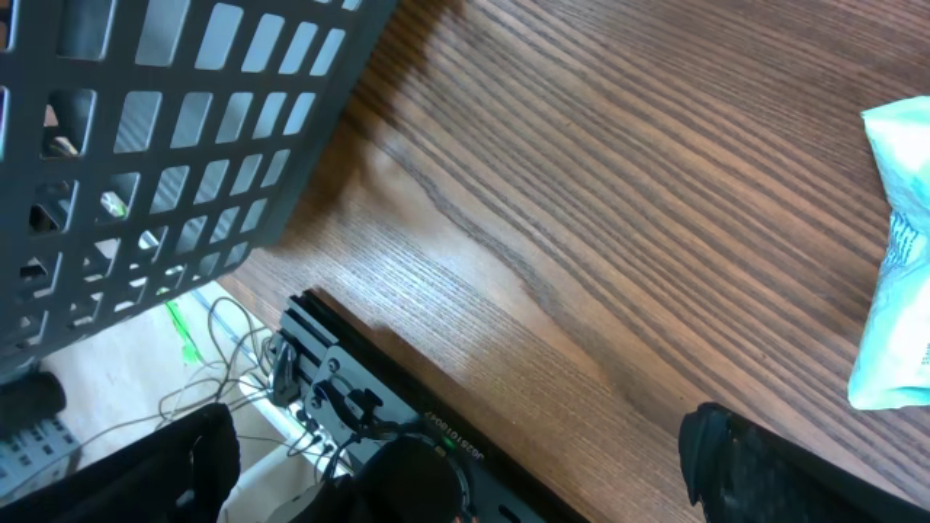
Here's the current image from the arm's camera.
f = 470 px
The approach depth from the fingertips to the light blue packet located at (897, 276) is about 9.1 cm.
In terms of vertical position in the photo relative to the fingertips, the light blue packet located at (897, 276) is further up.
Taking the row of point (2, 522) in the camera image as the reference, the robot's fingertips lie above it.
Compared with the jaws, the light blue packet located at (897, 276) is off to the right.
